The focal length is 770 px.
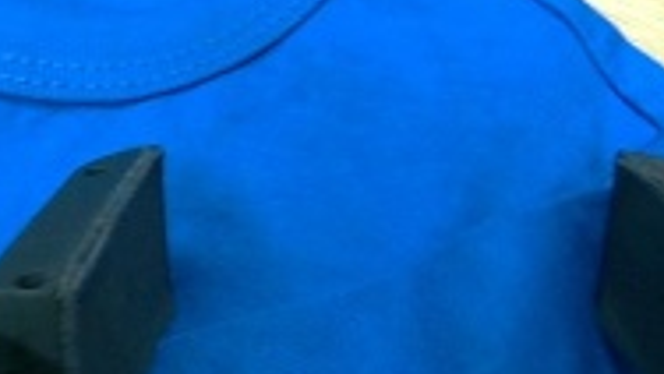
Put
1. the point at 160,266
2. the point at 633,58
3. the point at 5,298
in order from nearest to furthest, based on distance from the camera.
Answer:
1. the point at 5,298
2. the point at 160,266
3. the point at 633,58

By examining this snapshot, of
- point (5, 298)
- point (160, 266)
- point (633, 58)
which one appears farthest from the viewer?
point (633, 58)

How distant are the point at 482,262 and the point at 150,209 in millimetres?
40

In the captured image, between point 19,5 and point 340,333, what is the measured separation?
6.9 cm

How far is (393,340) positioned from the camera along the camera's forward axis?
0.091 m

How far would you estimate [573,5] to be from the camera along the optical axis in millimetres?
116

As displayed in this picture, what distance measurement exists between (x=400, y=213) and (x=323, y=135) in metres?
0.015

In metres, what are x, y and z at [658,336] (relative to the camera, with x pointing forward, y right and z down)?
(0.082, 0.034, 0.016)

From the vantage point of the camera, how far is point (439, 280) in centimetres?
9.4

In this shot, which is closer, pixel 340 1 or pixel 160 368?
pixel 160 368

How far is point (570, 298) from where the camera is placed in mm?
94

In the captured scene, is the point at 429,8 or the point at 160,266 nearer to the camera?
the point at 160,266

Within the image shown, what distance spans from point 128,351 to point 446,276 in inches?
1.52

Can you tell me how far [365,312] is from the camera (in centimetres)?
9.2

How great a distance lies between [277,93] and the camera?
106 mm

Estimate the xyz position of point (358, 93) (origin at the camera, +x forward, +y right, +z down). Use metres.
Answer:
(0.106, 0.004, -0.013)

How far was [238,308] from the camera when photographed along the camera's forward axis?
0.304 feet

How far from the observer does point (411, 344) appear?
91 mm

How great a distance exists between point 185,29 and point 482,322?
5.9cm

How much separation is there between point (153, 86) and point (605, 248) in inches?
2.46

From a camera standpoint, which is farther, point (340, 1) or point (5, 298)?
point (340, 1)

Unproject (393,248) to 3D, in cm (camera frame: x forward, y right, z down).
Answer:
(9.6, 0.8, 0.8)

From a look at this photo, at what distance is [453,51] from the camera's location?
110mm
